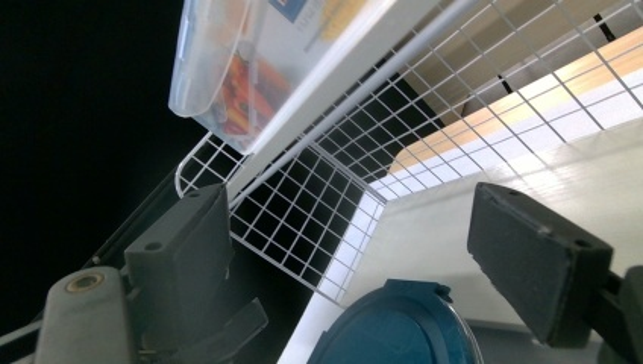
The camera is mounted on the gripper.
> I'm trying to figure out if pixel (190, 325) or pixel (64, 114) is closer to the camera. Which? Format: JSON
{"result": "pixel (190, 325)"}
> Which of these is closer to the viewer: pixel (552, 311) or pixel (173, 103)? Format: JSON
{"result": "pixel (552, 311)"}
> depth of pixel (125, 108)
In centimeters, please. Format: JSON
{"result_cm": 122.9}
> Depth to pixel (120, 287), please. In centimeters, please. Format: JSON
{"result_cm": 6.0}
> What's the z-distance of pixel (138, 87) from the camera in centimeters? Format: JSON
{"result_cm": 126.2}
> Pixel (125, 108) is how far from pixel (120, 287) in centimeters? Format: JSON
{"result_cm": 139.2}
